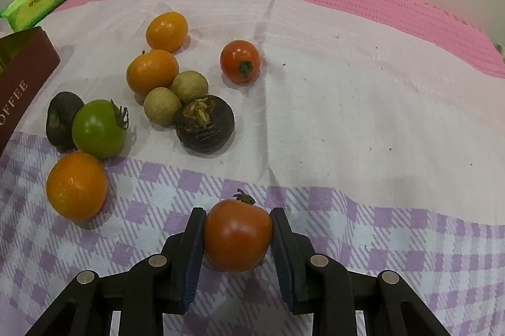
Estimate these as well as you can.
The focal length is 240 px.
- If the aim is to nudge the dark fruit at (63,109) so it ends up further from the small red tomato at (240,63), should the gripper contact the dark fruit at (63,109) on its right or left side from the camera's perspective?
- right
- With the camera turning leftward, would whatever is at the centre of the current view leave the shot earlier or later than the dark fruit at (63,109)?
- earlier
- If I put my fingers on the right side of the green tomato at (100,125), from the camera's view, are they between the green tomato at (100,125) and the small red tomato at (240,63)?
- yes
